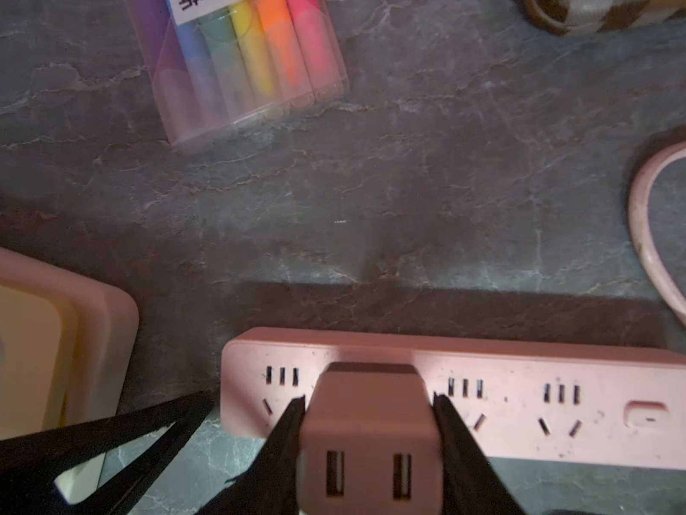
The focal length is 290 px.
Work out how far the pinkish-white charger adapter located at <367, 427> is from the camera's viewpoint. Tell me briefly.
That's 79 millimetres.
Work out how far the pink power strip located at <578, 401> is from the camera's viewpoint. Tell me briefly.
That's 123 millimetres.
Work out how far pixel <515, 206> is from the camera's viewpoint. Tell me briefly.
That's 149 millimetres.
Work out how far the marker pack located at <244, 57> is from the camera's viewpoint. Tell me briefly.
That's 149 millimetres.
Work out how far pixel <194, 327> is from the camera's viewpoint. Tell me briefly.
That's 172 millimetres.
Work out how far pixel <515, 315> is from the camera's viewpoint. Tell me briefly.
That's 151 millimetres.
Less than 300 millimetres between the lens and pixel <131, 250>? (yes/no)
yes
